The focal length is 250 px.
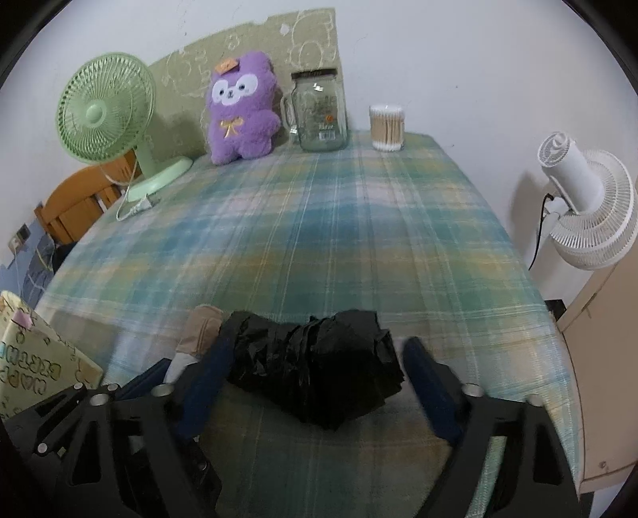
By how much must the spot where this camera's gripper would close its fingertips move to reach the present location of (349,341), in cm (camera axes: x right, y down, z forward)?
(1.1, -1.2, -4.0)

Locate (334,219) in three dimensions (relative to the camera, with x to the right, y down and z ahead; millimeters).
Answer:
(16, -51, 224)

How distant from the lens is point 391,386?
91 millimetres

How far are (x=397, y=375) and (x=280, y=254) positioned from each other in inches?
5.46

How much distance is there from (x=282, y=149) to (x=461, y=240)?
1.133 feet

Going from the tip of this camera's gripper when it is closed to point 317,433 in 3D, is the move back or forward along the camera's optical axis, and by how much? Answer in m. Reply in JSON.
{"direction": "back", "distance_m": 0.024}

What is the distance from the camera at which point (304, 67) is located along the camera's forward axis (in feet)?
1.105

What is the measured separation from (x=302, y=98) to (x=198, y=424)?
394mm

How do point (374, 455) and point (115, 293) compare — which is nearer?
point (374, 455)

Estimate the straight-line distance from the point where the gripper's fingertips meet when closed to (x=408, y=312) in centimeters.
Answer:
6.1

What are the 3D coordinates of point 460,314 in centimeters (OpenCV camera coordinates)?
(9.3, 2.6, 13.9)

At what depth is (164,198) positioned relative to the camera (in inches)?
13.46

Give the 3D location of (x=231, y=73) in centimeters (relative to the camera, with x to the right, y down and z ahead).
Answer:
(-15.2, -35.7, 30.8)

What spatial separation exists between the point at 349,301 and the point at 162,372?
4.93 inches

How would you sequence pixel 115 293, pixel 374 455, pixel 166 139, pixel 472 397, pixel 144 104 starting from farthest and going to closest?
1. pixel 166 139
2. pixel 144 104
3. pixel 115 293
4. pixel 374 455
5. pixel 472 397

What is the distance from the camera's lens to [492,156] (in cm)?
40.0

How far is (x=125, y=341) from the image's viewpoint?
0.513 feet

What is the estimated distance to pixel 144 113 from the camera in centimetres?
27.1

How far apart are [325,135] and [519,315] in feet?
1.130

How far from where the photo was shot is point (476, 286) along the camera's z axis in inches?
5.95

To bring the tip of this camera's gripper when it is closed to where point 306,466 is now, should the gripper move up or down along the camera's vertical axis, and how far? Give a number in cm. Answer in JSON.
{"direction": "down", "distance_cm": 5.8}

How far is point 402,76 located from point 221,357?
19.88 inches

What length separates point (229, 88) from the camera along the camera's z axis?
312mm

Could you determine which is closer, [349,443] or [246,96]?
[349,443]

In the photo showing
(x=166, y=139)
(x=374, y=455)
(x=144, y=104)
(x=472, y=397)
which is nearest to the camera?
(x=472, y=397)

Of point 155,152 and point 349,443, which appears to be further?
point 155,152

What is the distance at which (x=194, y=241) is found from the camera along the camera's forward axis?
23.4cm
